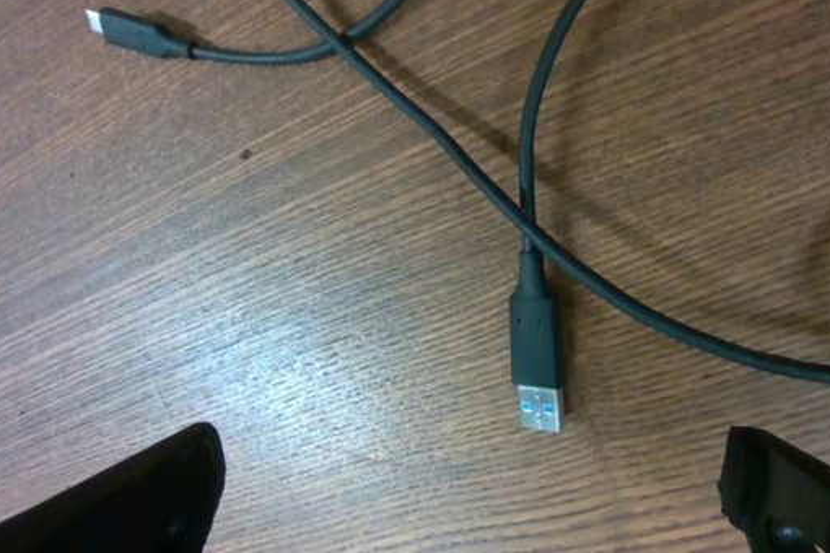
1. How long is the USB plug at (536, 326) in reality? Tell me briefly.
The length of the USB plug at (536, 326) is about 4.9 centimetres.
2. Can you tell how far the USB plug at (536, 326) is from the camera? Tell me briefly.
The USB plug at (536, 326) has a depth from the camera of 14.2 centimetres.
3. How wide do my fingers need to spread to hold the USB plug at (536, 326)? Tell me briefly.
From the image, the width of the USB plug at (536, 326) is estimated at 1.3 centimetres.
